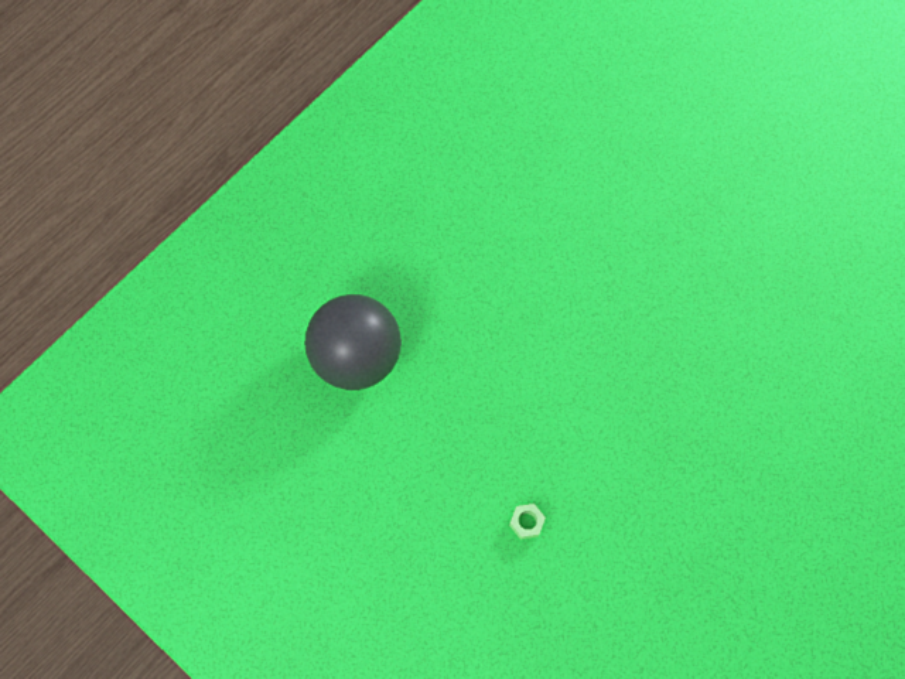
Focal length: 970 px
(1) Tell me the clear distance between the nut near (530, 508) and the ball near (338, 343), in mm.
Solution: 117
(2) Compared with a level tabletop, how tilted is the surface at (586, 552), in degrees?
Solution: 0
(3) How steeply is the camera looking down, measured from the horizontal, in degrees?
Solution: 69
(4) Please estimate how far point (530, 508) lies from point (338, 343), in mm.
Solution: 159
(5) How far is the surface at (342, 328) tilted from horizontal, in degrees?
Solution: 8
